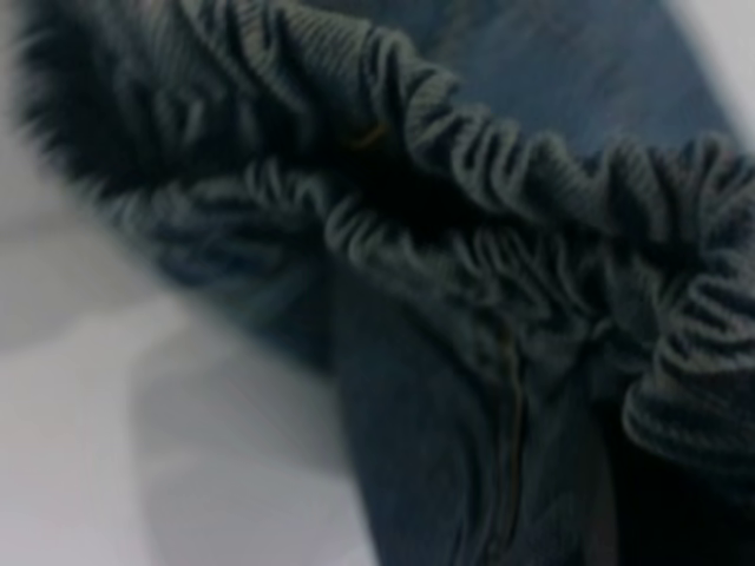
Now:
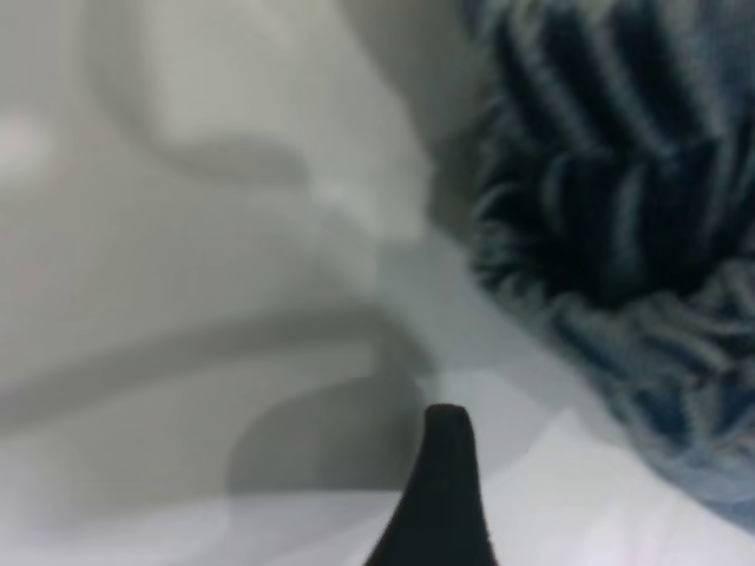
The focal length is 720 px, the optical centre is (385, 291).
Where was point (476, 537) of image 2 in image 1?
on the gripper
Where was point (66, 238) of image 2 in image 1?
out of view
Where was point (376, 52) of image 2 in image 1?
out of view
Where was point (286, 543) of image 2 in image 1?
out of view
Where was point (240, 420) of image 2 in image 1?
out of view
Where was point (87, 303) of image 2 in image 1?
out of view
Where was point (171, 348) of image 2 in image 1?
out of view
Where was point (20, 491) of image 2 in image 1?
out of view
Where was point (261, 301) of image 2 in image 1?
out of view
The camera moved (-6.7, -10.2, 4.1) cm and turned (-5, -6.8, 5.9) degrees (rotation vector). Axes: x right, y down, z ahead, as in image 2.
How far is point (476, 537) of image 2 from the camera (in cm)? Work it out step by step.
In image 1: it moves with the camera, so can't triangulate
Estimated depth ≈ 8.7 cm
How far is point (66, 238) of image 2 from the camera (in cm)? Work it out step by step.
In image 1: out of view, so can't triangulate
Estimated depth ≈ 10.0 cm
